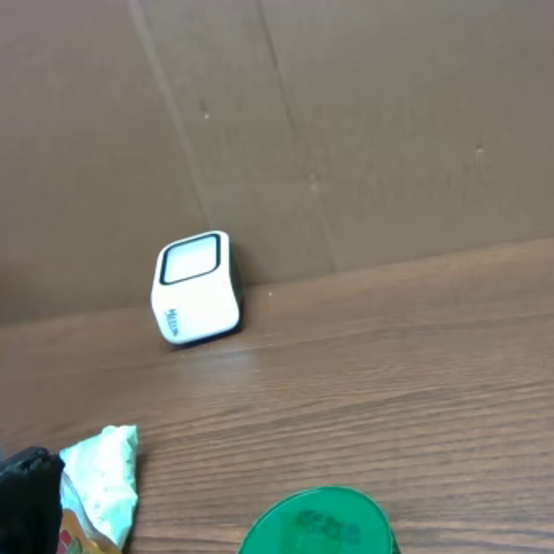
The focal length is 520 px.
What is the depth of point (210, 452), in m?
0.406
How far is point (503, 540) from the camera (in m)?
0.276
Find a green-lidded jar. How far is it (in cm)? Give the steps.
Location: (322, 535)
Endpoints: (248, 531), (393, 531)
Apparent size = 393 - 248 = 145 px
Physical size: about 6.2 cm
Depth = focal length * physical size / apparent size = 520 * 6.2 / 145 = 22.2 cm
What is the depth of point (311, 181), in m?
0.616
